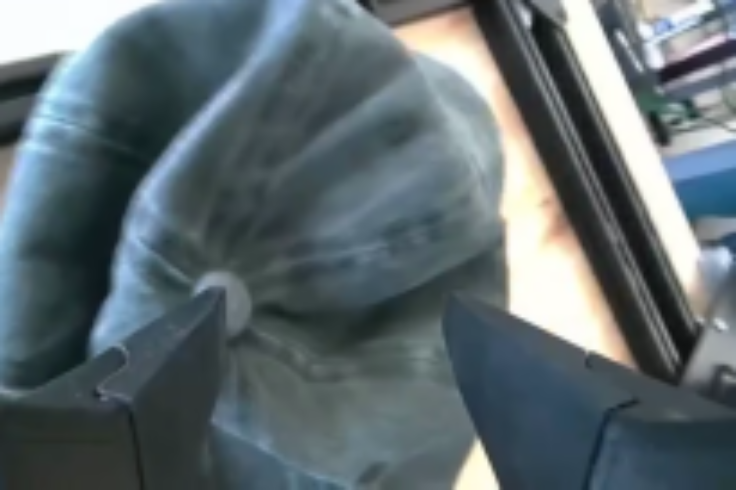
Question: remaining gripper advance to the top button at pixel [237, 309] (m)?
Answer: 0.005 m

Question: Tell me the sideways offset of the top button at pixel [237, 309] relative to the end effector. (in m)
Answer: left 0.026 m

